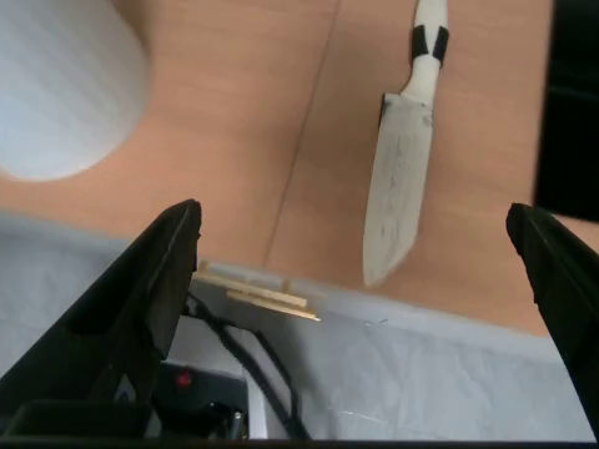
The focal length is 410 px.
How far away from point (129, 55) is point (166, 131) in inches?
2.50

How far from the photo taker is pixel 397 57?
0.352 metres

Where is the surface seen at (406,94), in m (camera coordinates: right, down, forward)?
(0.087, -0.106, 0.324)

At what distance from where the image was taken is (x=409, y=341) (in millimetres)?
1030

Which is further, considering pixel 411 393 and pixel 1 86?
pixel 411 393

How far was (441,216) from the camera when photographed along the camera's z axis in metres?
0.308

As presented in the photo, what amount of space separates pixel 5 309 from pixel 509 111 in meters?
1.360

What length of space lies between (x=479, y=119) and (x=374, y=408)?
2.859 ft

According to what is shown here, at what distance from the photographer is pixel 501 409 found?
96.3 centimetres

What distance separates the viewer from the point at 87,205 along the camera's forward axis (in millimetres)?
332

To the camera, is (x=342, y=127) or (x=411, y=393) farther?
(x=411, y=393)

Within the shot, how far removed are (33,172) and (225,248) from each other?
16.1cm

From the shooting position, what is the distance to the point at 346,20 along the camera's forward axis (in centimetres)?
36.8

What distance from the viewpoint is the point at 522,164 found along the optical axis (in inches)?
12.40

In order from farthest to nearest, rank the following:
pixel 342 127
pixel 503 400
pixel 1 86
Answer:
1. pixel 503 400
2. pixel 342 127
3. pixel 1 86

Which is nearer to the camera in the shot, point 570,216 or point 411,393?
point 570,216

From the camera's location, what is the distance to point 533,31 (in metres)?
0.350

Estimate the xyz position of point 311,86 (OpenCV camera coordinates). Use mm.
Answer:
(11, -119, 350)

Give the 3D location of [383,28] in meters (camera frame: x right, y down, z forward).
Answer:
(0.077, -0.178, 0.363)

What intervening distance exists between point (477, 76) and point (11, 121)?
349 mm

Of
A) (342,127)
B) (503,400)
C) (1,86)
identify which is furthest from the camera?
(503,400)

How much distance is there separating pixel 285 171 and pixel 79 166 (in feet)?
0.532

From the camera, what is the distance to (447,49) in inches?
13.80
